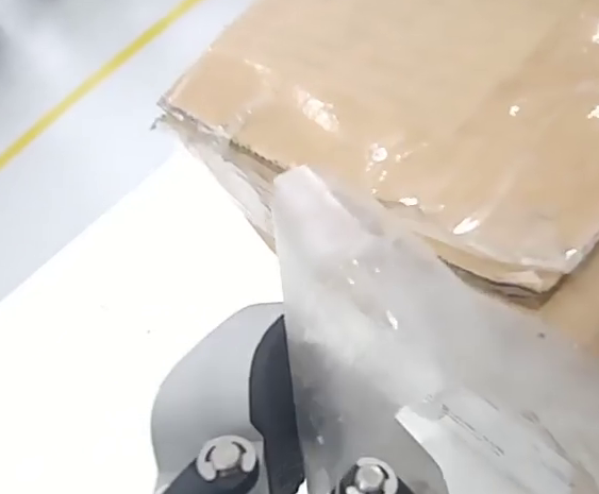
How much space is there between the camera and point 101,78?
2048 millimetres

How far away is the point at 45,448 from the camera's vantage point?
0.313m

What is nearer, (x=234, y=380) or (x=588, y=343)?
(x=588, y=343)

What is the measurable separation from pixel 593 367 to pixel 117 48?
233.4 centimetres

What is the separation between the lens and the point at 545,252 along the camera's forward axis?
77 mm

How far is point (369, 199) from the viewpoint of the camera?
3.73 inches

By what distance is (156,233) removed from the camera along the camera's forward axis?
0.385 m

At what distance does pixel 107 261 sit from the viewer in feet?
1.283

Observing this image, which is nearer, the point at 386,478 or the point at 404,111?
the point at 386,478

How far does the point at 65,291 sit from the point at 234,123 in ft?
1.046

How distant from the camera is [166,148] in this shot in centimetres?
159.4

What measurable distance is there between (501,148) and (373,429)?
5.8cm

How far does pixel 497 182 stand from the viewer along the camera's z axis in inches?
3.52

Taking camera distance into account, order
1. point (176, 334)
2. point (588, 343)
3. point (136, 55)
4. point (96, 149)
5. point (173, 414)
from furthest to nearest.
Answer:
point (136, 55), point (96, 149), point (176, 334), point (173, 414), point (588, 343)

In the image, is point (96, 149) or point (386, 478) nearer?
point (386, 478)

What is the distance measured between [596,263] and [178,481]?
74mm

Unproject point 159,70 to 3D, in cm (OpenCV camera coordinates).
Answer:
(-48.5, -60.2, 189.0)

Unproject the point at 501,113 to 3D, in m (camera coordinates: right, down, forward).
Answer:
(0.037, -0.025, 0.099)

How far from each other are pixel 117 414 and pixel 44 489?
0.066 m

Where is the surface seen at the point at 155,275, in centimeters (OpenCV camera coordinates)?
(-10.1, 2.0, 36.1)

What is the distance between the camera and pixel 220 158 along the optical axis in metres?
0.136

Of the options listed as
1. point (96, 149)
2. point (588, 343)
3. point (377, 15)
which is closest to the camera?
point (588, 343)
